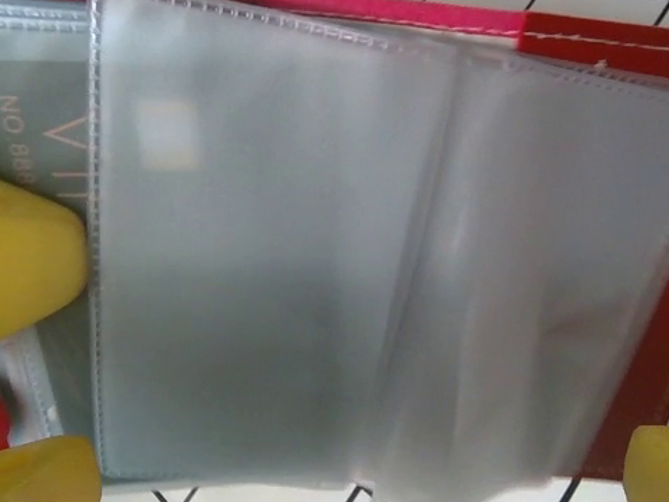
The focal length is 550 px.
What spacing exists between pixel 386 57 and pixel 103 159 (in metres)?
0.046

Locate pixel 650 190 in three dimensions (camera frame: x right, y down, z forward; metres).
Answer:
(0.057, -0.011, 0.098)

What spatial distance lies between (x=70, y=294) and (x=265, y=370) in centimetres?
3.6

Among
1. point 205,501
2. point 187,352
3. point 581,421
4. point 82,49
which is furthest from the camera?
point 205,501

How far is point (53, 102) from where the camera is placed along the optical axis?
80mm

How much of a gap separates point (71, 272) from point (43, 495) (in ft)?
0.109

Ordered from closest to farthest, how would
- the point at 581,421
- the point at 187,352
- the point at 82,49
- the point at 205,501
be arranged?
the point at 82,49 < the point at 187,352 < the point at 581,421 < the point at 205,501

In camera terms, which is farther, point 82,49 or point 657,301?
point 657,301

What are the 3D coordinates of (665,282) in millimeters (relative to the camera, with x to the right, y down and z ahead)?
(65, 6, 106)

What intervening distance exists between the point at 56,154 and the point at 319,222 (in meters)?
0.042

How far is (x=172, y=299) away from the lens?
0.094 m

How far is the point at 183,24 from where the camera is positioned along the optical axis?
0.078m

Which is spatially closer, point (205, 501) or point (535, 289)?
point (535, 289)

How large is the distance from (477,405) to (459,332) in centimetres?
1.8

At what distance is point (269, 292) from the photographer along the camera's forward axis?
96mm

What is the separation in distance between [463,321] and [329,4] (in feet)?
0.189

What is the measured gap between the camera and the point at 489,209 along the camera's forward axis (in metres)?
0.094

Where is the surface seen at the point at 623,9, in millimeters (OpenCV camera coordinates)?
(216, -181, 405)

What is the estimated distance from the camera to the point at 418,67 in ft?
0.282

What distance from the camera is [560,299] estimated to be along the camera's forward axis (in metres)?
0.107

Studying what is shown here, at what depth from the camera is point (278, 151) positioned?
0.087 meters

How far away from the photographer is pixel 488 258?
0.096 meters

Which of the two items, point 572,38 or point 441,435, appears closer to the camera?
point 572,38
